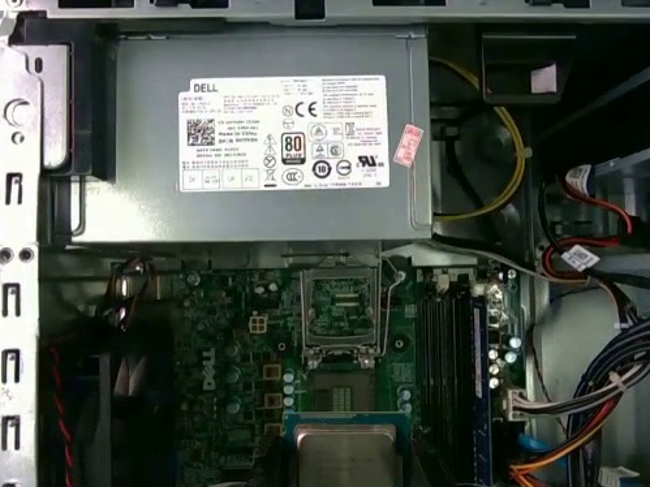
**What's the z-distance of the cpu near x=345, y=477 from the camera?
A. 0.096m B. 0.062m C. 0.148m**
C. 0.148m

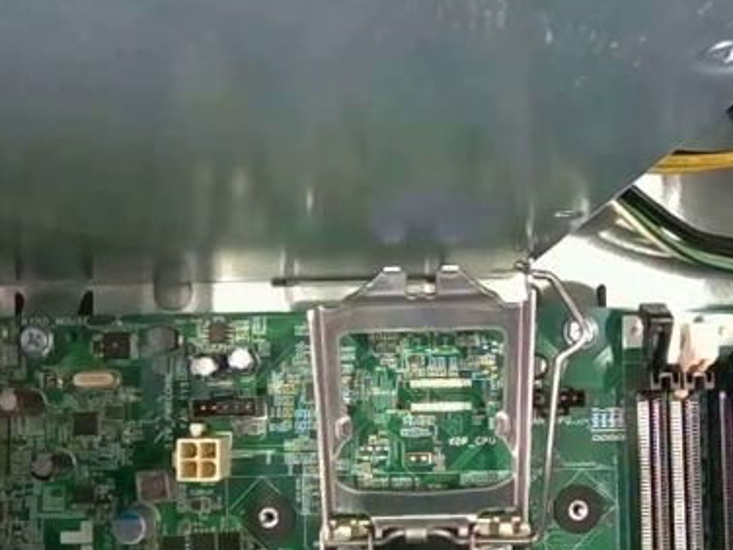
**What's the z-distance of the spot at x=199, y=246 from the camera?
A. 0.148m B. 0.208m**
A. 0.148m

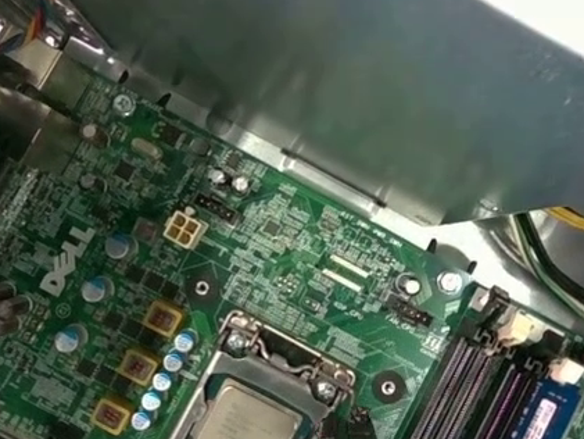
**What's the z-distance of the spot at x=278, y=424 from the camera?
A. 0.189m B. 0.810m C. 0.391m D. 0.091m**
A. 0.189m

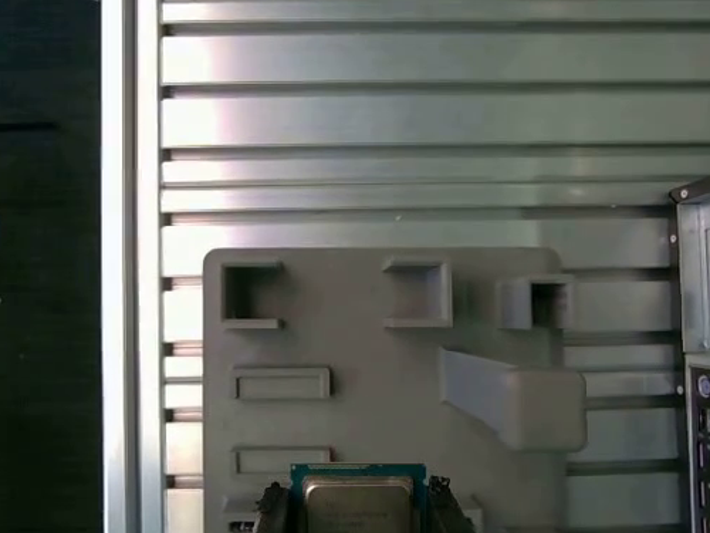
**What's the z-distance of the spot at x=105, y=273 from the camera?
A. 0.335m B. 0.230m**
A. 0.335m

